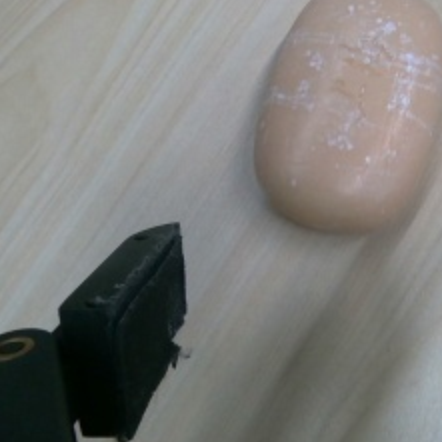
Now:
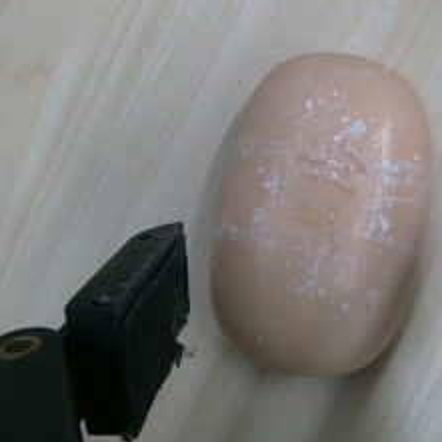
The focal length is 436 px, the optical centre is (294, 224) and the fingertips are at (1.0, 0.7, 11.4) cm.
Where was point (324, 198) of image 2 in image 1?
[358, 76]
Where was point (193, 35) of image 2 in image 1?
out of view
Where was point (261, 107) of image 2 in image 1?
[311, 10]
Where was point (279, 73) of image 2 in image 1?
out of view
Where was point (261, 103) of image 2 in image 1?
[312, 7]
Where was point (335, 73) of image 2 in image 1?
out of view
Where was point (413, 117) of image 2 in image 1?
[434, 27]
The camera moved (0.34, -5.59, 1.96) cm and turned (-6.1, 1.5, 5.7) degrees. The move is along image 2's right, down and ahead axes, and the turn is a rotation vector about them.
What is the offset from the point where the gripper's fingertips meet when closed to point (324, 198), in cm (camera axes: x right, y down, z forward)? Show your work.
In image 1: (358, 76)
Lens distortion: small
Without the rotation = (358, 76) rotated by (6.1, -1.5, -5.7) degrees = (331, 17)
Disparity in y = 17 - 198 = -181 px
Pixels from centre = 17 - 224 = -207 px
Depth = (focal length * move down - pixels from centre * move ahead) / disparity = (436 * (-5.59) - (-207) * 1.96) / (-181) = (-2437.24 - (-405.72)) / (-181) = -2031.52 / (-181) = 11.2 cm
Right of the camera = (x - centre x) * depth / focal length = (324 - 294) * 11.2 / 436 = 0.8 cm
Down from the camera = (y - centre y) * depth / focal length = (198 - 224) * 11.2 / 436 = -0.7 cm
From the fingertips = (right, down, depth) - fingertips = (0.8, -0.7, 11.2) - (1.0, 0.7, 11.4) = (-0.2, -1.4, -0.2) cm
Is that point where the fingertips would close? maybe
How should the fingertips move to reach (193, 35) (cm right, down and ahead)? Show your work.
In image 1: out of view, so can't triangulate
Depth by eye ≈ 14.6 cm
Right of the camera = (x - centre x) * depth / focal length = (193 - 294) * 14.6 / 436 = -3.4 cm
Down from the camera = (y - centre y) * depth / focal length = (35 - 224) * 14.6 / 436 = -6.3 cm
From the fingertips = (right, down, depth) - fingertips = (-3.4, -6.3, 14.6) - (1.0, 0.7, 11.4) = (-4.4, -7.0, 3.2) cm
Is that point where the fingertips would close? no
